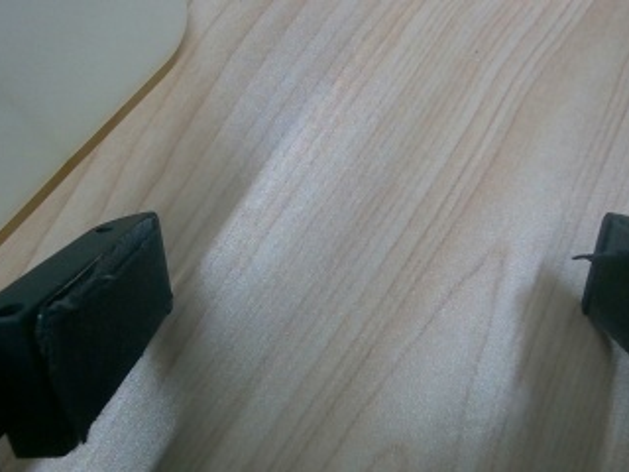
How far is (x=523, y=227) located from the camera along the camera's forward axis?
100 millimetres

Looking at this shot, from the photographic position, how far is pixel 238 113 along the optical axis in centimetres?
11.8

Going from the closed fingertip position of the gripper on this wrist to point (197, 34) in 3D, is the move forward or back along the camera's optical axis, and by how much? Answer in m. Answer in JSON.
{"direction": "forward", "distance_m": 0.019}

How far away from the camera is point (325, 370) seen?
0.090m

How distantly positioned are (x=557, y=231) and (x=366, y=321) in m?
0.052

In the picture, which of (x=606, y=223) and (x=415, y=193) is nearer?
(x=606, y=223)

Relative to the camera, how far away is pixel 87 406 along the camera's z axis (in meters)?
0.063

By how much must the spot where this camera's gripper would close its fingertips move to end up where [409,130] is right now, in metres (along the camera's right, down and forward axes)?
(0.008, -0.030, 0.002)

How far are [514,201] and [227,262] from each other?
71mm

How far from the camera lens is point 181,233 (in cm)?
10.5

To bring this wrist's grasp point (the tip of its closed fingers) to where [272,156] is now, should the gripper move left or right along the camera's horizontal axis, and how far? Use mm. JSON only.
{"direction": "left", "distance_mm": 28}

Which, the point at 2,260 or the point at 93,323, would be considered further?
the point at 2,260

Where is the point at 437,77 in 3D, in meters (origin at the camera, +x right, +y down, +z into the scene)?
(0.035, -0.045, 0.119)

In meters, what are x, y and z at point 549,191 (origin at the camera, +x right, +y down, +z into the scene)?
(0.059, -0.011, 0.103)

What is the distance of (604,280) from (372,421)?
2.09 inches

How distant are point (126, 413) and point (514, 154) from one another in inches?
4.28

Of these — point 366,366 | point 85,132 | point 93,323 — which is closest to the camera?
point 93,323

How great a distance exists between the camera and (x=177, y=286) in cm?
10.0

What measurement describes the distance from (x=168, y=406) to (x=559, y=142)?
0.114m

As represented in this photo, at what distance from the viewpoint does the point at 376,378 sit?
0.089 metres

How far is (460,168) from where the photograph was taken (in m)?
0.107

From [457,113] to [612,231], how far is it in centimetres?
5.3

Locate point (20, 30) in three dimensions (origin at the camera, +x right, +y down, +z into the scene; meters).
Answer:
(-0.056, -0.039, 0.085)

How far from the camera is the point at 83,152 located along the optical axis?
113 millimetres

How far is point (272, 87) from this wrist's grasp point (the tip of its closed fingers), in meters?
0.053

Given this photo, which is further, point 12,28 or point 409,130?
point 409,130

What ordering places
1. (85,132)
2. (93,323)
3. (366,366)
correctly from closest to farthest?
(93,323), (366,366), (85,132)
